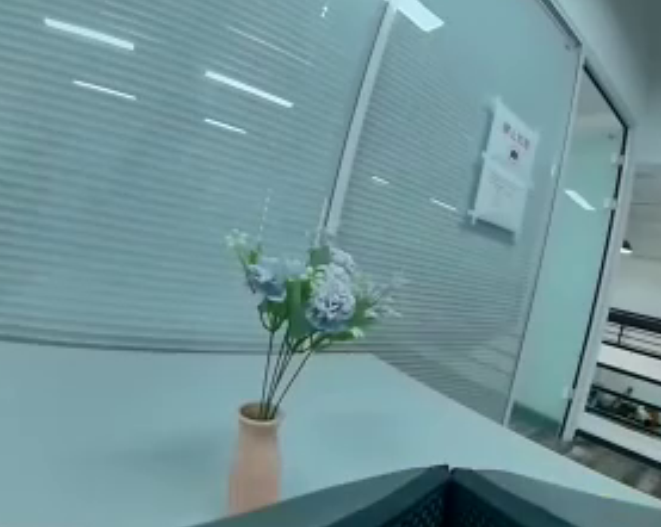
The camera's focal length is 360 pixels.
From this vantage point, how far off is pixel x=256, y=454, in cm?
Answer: 34.2 centimeters
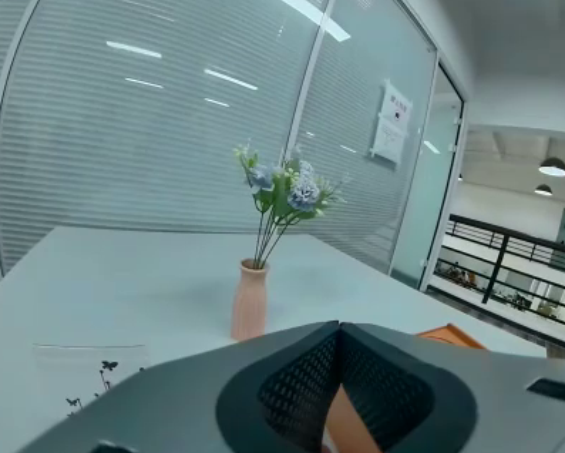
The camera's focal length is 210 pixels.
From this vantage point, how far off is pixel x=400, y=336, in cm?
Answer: 7.6 centimeters
